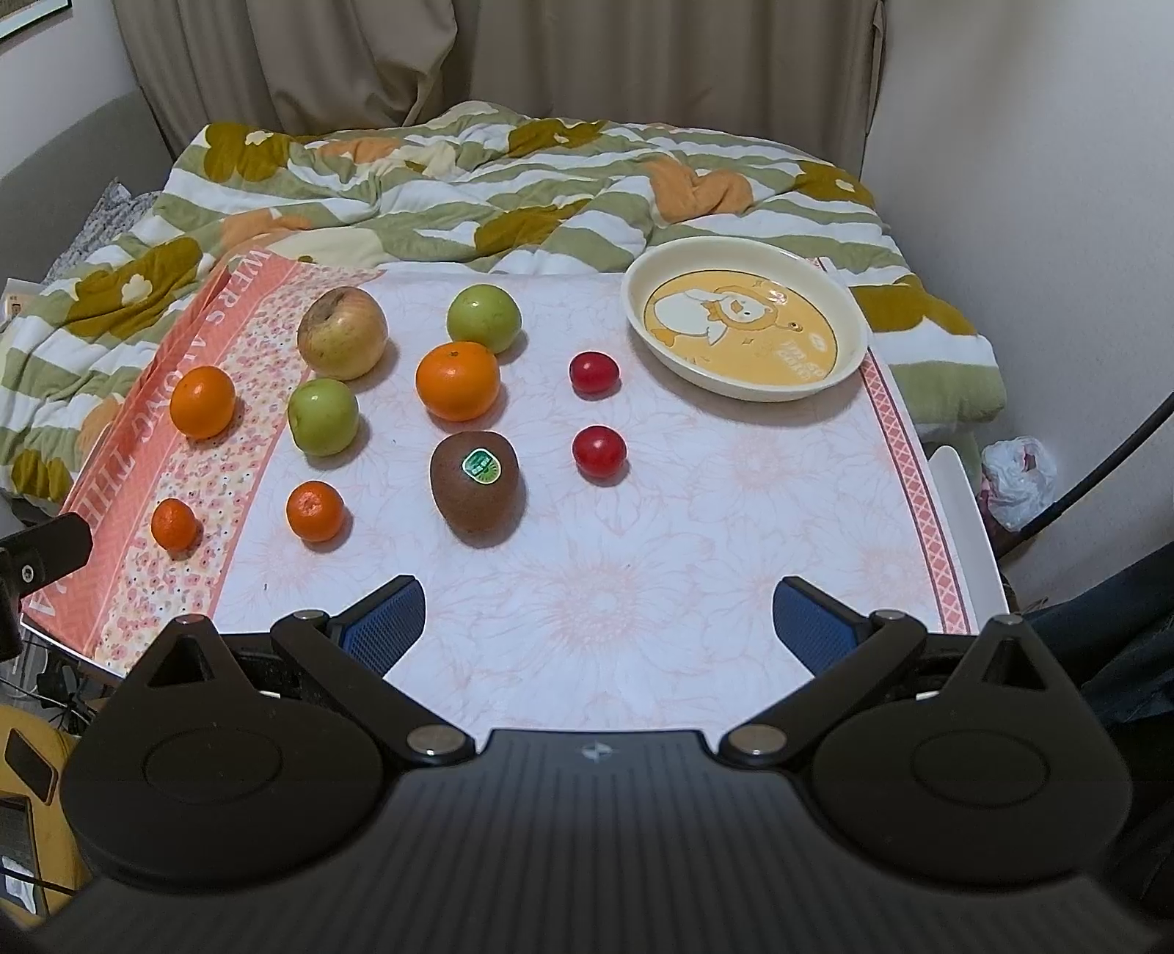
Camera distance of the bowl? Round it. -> 0.43 m
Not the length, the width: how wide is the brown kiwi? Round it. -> 0.05 m
